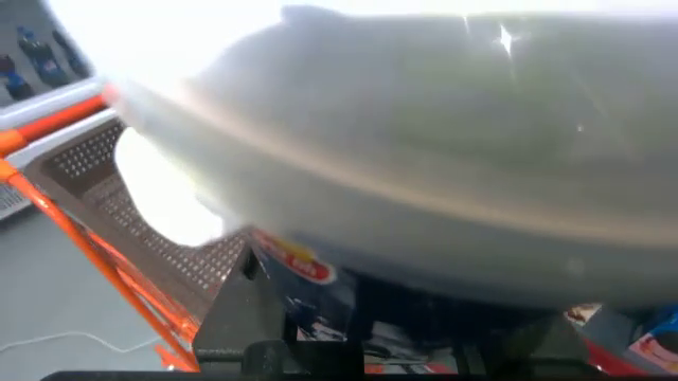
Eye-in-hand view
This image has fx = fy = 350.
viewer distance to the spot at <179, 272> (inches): 18.5
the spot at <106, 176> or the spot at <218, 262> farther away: spot at <106, 176>
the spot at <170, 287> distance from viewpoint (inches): 17.0
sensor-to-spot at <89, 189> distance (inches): 22.4
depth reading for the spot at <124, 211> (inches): 21.4
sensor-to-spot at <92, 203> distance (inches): 21.8
